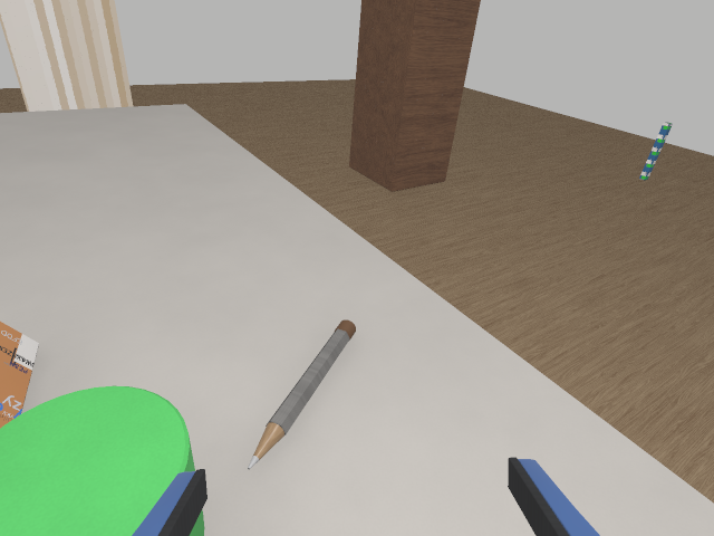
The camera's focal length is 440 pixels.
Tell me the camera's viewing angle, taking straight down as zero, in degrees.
58
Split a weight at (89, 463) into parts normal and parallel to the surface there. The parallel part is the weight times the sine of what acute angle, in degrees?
0
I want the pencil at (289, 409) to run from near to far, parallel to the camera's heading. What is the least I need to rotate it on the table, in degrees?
20
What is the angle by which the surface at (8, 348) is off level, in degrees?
56
